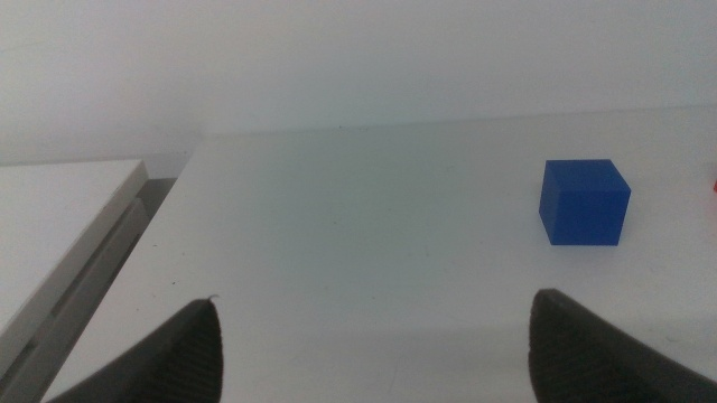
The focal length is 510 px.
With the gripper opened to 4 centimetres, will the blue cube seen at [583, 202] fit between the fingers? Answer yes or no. no
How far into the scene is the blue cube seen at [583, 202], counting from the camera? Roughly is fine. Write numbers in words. thirty-nine centimetres
